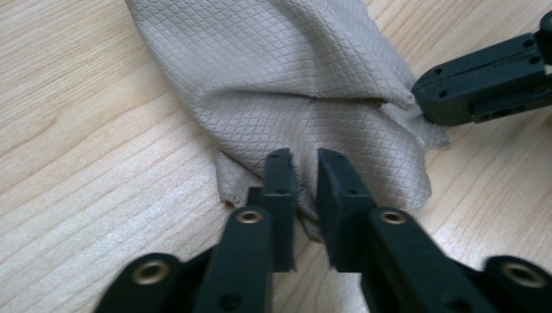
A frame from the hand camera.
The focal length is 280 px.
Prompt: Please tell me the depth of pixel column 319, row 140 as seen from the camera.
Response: 9.9 cm

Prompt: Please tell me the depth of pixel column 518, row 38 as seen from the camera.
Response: 9.8 cm

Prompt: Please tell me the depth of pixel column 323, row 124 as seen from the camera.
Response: 9.9 cm

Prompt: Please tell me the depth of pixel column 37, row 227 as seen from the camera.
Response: 10.3 cm

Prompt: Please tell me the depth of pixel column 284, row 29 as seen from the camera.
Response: 10.7 cm

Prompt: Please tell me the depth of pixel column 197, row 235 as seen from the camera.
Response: 10.5 cm

